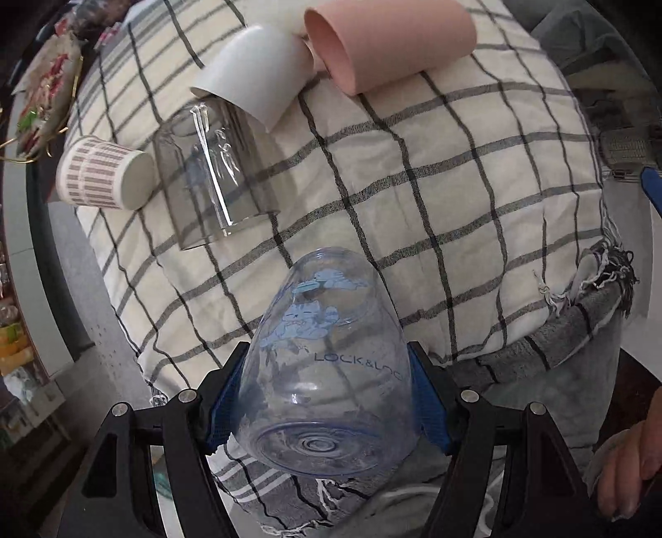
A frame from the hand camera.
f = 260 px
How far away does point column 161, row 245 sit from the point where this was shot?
Point column 161, row 245 appears at a camera distance of 7.7 in.
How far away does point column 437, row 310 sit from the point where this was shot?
Point column 437, row 310 appears at a camera distance of 7.5 in.
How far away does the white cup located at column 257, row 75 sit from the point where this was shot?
The white cup located at column 257, row 75 appears at a camera distance of 4.1 in.
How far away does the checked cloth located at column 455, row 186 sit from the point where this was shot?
The checked cloth located at column 455, row 186 appears at a camera distance of 6.4 in.
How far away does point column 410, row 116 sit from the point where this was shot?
Point column 410, row 116 appears at a camera distance of 6.0 in.
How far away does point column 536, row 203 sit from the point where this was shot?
Point column 536, row 203 appears at a camera distance of 6.2 in.
